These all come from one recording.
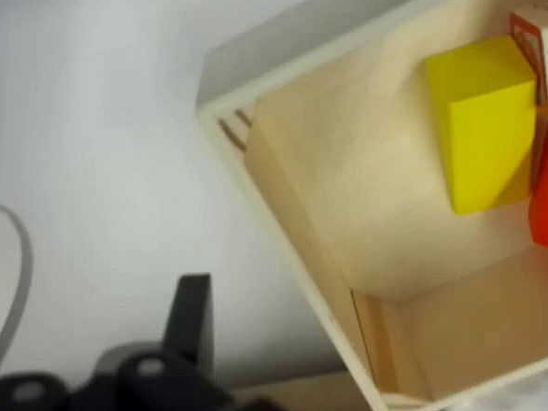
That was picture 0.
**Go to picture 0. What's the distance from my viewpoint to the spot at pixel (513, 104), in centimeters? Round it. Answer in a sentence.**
The spot at pixel (513, 104) is at a depth of 22 centimeters.

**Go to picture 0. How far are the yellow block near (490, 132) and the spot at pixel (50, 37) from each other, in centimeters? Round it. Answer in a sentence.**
The real-world distance between the yellow block near (490, 132) and the spot at pixel (50, 37) is approximately 15 centimeters.

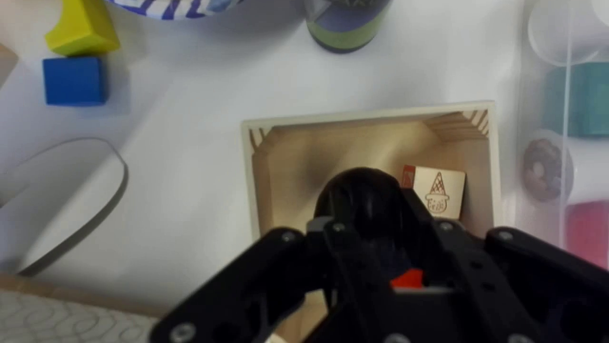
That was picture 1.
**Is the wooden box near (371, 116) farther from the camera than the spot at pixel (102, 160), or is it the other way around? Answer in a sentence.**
When the wooden box near (371, 116) and the spot at pixel (102, 160) are compared by camera distance, the farther is the spot at pixel (102, 160).

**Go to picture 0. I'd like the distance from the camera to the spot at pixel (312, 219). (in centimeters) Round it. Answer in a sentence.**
The camera sees the spot at pixel (312, 219) at a depth of 26 centimeters.

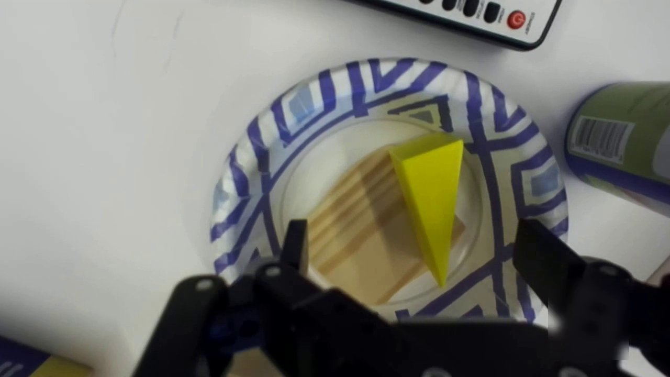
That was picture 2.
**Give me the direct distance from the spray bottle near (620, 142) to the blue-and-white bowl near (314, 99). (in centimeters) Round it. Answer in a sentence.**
The segment joining the spray bottle near (620, 142) and the blue-and-white bowl near (314, 99) has a length of 12 centimeters.

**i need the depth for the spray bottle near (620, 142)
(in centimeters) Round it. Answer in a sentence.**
Seen from the camera, the spray bottle near (620, 142) lies at a depth of 15 centimeters.

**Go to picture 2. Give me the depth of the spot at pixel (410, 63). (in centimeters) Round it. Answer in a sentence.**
From where the picture was taken, the spot at pixel (410, 63) is about 14 centimeters away.

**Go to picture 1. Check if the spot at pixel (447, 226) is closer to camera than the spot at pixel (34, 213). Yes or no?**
yes

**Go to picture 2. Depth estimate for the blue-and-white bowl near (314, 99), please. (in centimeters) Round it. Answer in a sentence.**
The blue-and-white bowl near (314, 99) is at a depth of 15 centimeters.

